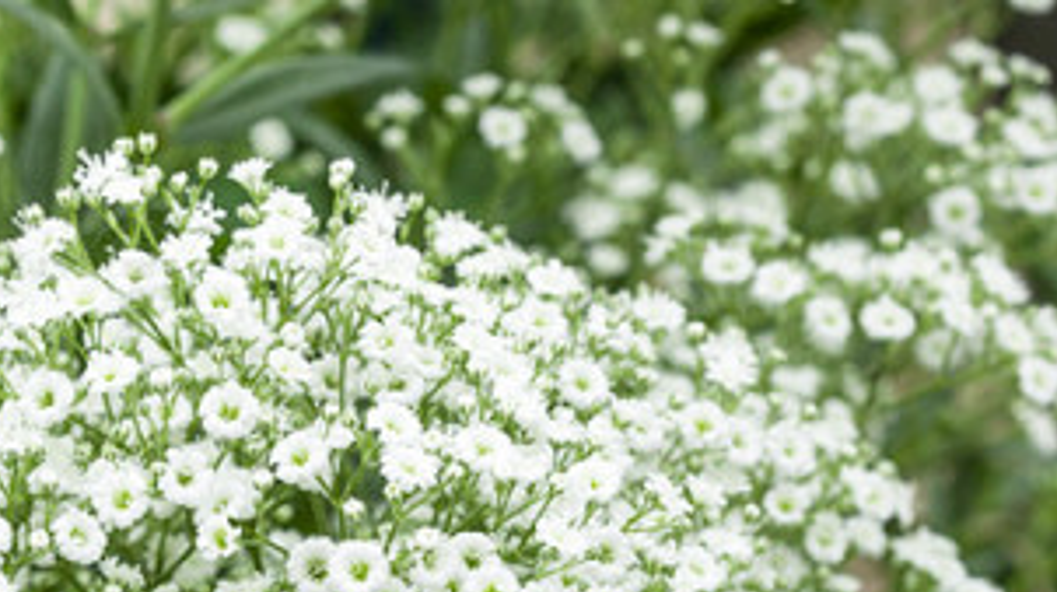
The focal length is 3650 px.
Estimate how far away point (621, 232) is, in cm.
58.7
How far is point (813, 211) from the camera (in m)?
0.602
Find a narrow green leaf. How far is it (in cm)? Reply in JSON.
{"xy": [288, 89], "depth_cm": 53.8}
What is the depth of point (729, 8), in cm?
65.3
